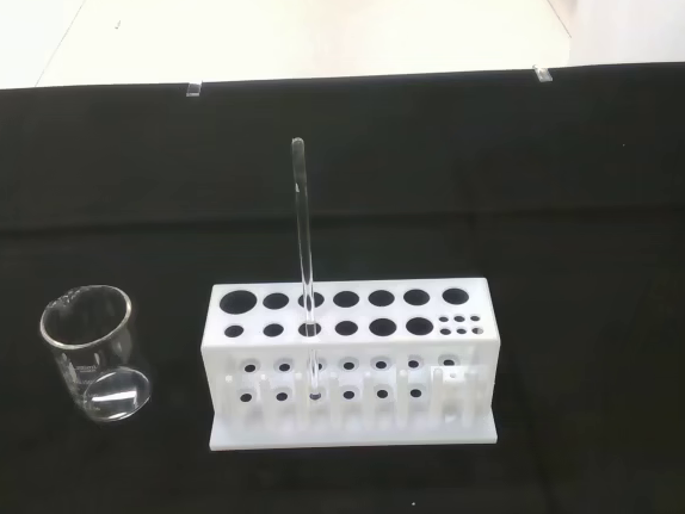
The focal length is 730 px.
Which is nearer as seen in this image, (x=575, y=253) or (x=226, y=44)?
(x=575, y=253)

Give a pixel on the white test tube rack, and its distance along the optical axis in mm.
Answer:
(350, 360), 569 mm

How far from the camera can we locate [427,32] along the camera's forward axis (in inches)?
111.93

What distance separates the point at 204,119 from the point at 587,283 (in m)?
0.539

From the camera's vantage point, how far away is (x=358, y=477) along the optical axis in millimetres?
563

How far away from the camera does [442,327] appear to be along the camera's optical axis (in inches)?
22.06

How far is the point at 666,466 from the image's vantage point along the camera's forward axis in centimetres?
56.2

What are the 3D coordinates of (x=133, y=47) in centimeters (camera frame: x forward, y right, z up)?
(280.8, -79.5, 80.0)

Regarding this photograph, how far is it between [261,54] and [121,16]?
707 millimetres

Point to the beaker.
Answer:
[94, 357]

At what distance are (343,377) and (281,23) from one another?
8.526 feet

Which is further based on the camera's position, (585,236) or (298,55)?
(298,55)

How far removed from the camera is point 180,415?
613mm

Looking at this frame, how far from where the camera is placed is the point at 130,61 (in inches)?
107.23

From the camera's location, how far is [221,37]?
2852 millimetres

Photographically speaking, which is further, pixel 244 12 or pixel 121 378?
pixel 244 12

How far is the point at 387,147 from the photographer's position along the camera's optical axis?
0.916m

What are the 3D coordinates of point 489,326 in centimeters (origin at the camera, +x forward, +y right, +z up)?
(56.0, 11.3, -5.3)

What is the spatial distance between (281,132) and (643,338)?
0.512 m
